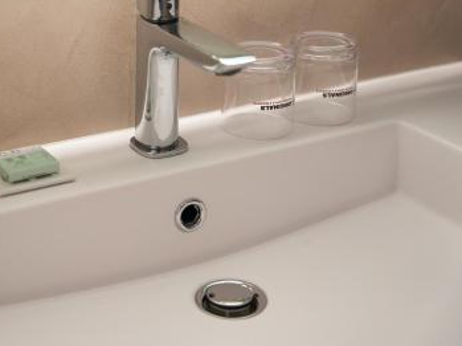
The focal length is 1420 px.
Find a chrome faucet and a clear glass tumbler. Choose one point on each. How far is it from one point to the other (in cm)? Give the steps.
Chrome faucet: at (164, 64), depth ≈ 132.2 cm
Clear glass tumbler: at (261, 94), depth ≈ 141.2 cm
Difference in the image plane ≈ 10.0 cm
Depth difference = 141.2 − 132.2 = 9.0 cm
Total distance = √(difference in the image plane² + depth difference²) = √(10.0² + 9.0²) = 13.5 cm
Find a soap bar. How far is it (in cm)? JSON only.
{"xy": [24, 163], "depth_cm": 130.6}
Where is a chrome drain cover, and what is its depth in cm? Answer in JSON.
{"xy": [231, 298], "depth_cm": 128.3}
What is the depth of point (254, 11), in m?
1.449
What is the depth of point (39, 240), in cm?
126.7
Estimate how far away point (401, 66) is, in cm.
157.6
